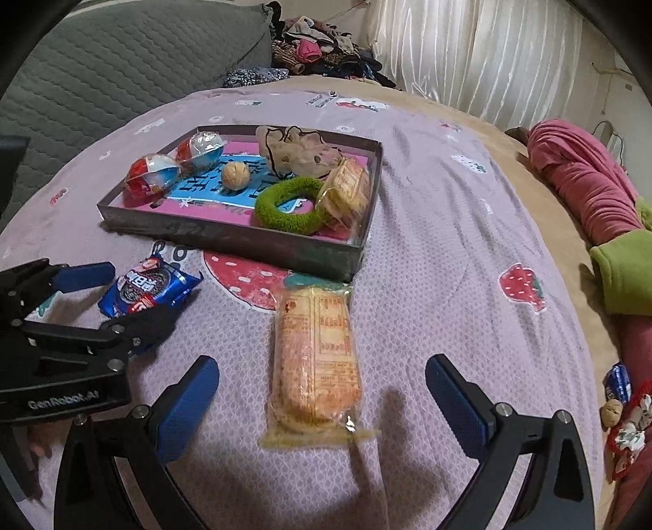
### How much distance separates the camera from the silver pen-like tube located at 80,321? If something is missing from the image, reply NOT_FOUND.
NOT_FOUND

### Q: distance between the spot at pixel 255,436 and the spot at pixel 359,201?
7.3in.

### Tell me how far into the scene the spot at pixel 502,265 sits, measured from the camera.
8.3in.

